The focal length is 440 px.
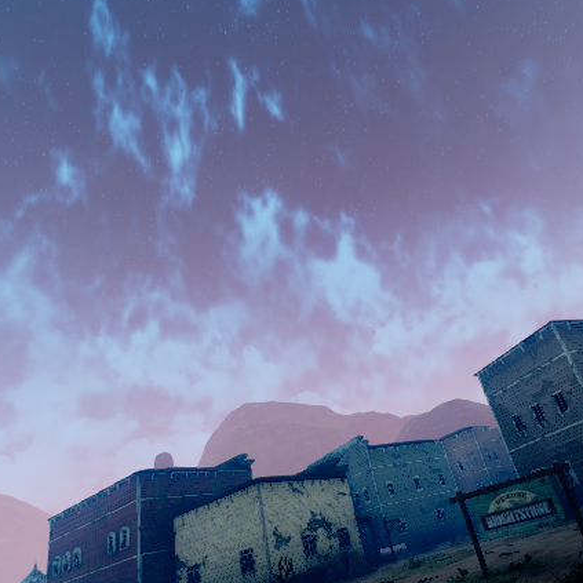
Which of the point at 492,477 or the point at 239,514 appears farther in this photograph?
the point at 492,477

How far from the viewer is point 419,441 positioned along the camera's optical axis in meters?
52.5

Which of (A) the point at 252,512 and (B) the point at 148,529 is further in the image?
(B) the point at 148,529

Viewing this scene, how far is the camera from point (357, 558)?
2820 cm

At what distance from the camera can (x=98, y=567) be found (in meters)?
37.0

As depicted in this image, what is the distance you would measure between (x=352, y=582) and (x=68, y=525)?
101ft

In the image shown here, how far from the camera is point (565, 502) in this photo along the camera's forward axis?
2463cm

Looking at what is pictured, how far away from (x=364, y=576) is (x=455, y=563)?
418 inches

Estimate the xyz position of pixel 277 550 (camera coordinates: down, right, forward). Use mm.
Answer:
(17311, -779, 28275)

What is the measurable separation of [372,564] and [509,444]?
14.9 metres

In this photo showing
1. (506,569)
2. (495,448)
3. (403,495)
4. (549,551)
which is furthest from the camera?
(495,448)

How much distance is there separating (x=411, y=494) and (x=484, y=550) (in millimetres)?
30565

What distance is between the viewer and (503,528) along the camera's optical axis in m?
10.9

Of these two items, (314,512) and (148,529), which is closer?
(314,512)

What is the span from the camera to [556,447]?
2547 cm

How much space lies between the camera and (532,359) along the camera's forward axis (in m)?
27.5

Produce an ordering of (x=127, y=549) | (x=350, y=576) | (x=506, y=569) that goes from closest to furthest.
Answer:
(x=506, y=569) < (x=350, y=576) < (x=127, y=549)

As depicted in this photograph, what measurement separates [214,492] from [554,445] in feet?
96.5

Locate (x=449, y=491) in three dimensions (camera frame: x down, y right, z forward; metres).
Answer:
(24.47, 19.31, 49.72)

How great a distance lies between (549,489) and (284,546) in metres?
23.2

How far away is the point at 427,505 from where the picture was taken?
47.5 meters

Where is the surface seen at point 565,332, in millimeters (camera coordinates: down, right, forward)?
(2766, 17546, 26003)

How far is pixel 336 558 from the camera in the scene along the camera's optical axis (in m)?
28.8
